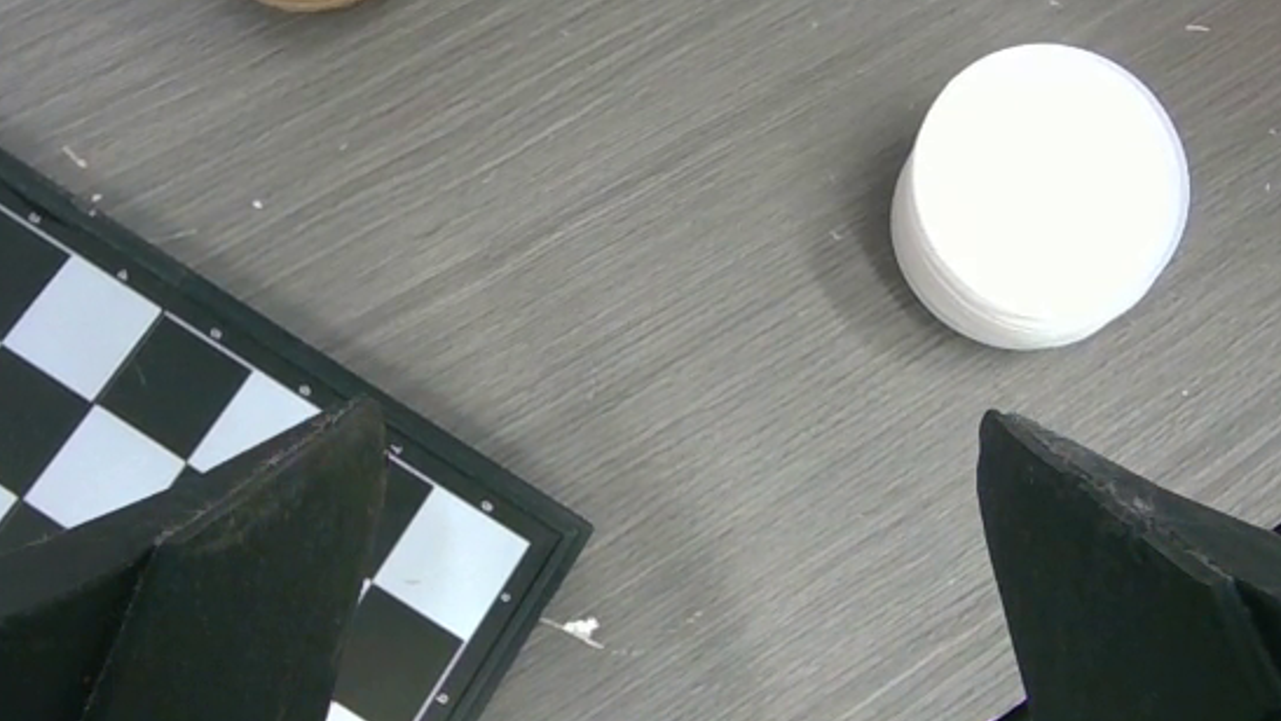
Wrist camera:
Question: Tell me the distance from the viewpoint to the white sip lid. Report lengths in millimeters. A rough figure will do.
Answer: around 326 mm

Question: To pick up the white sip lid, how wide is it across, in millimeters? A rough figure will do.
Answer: around 90 mm

